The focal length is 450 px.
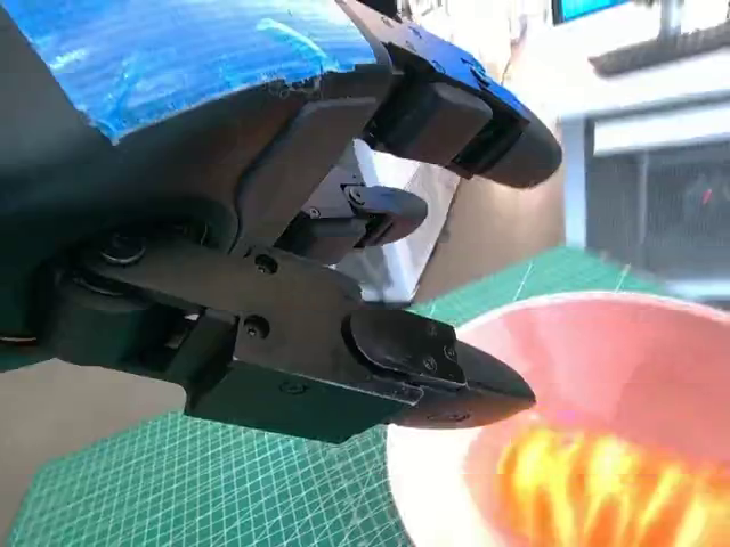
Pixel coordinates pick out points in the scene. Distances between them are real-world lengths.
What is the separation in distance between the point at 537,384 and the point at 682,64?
787 millimetres

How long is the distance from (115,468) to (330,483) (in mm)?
202

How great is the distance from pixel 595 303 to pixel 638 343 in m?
0.033

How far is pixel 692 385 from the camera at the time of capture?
0.796ft

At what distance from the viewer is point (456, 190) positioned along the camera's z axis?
6.708 feet

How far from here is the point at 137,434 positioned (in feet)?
1.347

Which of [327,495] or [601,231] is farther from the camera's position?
[601,231]

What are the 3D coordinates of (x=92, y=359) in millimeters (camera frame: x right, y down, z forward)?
(-40, 12, 66)

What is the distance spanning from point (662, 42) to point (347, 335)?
41.53 inches

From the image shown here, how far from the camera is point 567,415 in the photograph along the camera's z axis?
28.0 centimetres

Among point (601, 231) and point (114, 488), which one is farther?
point (601, 231)

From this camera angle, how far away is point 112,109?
0.050 m

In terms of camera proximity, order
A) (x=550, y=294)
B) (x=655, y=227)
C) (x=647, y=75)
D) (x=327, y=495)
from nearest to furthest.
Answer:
(x=327, y=495), (x=550, y=294), (x=647, y=75), (x=655, y=227)

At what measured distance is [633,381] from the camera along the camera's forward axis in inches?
10.47

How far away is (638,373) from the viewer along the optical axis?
264 millimetres

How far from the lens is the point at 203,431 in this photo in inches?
15.43

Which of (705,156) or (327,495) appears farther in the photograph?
(705,156)

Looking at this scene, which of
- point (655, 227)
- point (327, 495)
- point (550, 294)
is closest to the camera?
point (327, 495)

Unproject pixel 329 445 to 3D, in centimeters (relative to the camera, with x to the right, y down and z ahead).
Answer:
(-2.6, 13.0, 34.3)

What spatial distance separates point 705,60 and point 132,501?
1016 mm

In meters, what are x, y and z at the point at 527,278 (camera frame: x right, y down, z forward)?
(0.170, 0.002, 0.463)

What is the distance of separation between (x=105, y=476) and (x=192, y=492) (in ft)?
0.316

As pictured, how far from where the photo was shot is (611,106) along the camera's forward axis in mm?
820
